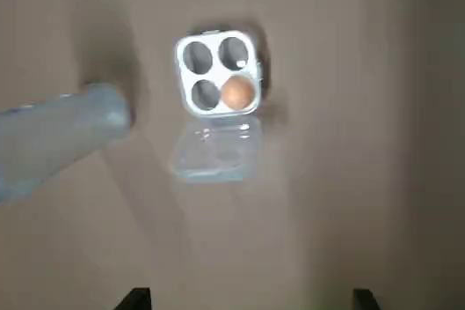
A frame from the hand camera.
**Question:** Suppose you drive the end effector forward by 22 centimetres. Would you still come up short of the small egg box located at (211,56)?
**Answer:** Yes.

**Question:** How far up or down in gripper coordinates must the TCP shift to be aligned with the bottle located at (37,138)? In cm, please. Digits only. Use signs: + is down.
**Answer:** -7.1

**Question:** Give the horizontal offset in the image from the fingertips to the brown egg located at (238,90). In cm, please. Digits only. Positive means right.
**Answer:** -3.7

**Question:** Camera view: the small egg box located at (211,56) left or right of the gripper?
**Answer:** left

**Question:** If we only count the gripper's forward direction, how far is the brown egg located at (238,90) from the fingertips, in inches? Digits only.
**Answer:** 10.9

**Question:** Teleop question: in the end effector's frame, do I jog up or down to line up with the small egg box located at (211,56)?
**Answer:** up

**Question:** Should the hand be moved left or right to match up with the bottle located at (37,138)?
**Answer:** left

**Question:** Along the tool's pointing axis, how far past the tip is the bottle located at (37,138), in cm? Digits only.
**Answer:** 20.7

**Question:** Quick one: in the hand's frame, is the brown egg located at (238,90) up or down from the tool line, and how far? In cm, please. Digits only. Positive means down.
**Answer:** -12.9

